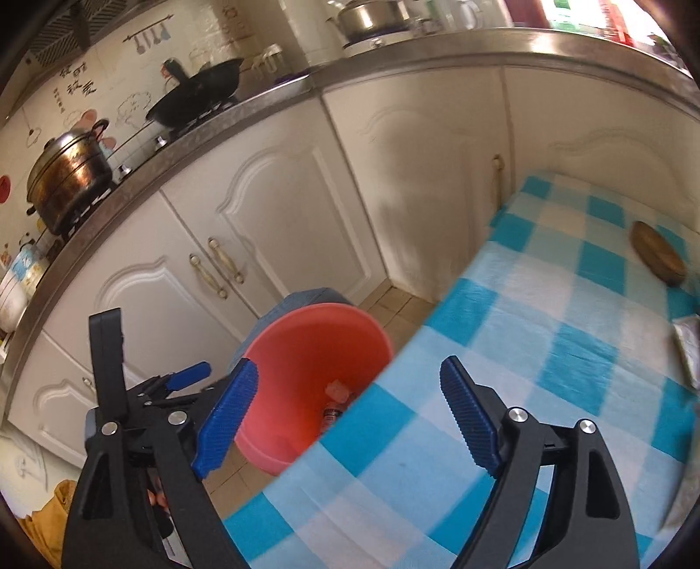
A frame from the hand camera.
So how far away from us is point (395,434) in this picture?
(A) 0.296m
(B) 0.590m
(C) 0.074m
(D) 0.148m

(D) 0.148m

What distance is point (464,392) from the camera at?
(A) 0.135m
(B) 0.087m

(B) 0.087m

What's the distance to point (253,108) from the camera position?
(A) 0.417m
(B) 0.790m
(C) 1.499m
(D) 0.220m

(A) 0.417m

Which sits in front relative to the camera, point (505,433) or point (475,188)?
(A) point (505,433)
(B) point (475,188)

(A) point (505,433)

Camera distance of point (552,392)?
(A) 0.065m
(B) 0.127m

(B) 0.127m

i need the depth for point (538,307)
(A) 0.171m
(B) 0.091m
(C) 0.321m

(A) 0.171m

